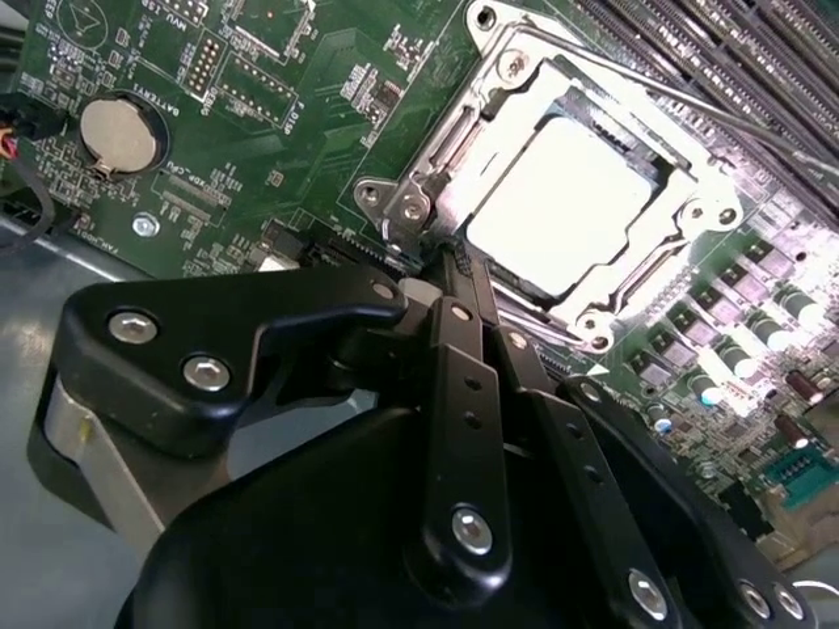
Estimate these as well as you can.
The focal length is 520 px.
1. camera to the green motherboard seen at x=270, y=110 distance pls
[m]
0.144 metres
